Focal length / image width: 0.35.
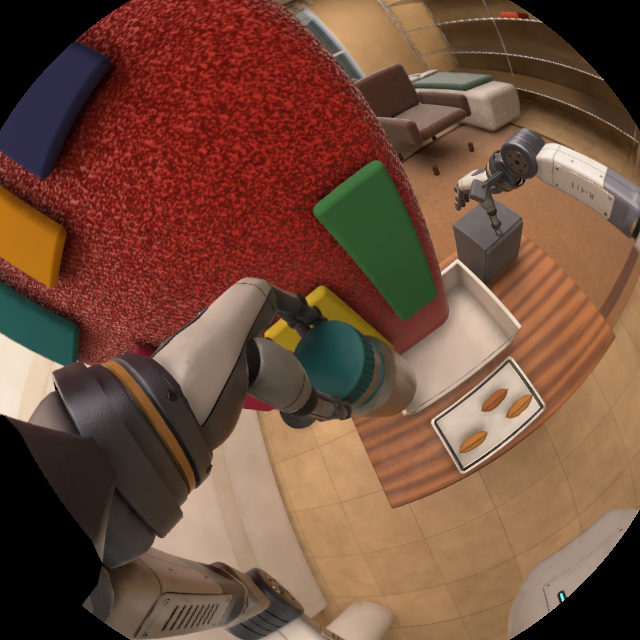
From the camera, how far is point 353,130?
0.575 feet

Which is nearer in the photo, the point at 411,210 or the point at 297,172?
the point at 297,172

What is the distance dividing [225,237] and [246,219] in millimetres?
32

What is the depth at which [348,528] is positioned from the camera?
104.8cm

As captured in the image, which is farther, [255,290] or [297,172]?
[297,172]

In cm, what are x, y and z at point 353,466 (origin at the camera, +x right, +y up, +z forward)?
(22.1, -96.5, 124.9)

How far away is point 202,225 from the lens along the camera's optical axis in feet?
0.669

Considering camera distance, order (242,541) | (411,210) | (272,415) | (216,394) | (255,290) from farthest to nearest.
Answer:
(272,415), (242,541), (411,210), (255,290), (216,394)

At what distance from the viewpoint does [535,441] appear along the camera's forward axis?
67.3 cm

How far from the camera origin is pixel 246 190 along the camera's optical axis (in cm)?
19.5

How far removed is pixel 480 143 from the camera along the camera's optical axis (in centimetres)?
144.7

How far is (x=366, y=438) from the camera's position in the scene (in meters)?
0.623

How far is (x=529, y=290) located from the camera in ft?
1.532

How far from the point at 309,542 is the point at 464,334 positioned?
182.9 centimetres

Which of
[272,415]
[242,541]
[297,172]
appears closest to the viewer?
[297,172]

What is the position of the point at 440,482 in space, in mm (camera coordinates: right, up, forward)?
(332, -447, 440)

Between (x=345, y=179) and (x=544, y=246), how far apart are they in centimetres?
169.4

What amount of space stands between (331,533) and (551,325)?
175.5 cm

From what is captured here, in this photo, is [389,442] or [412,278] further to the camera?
[389,442]

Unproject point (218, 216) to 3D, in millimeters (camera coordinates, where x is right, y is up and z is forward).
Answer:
(-108, 110, 204)

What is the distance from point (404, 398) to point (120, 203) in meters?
0.380

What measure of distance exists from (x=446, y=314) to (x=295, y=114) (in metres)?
0.612

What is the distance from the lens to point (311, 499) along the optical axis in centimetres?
128.9
